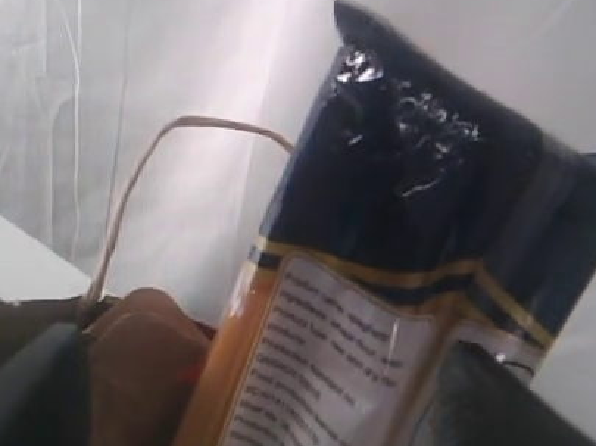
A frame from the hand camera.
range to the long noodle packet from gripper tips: 0.057 m
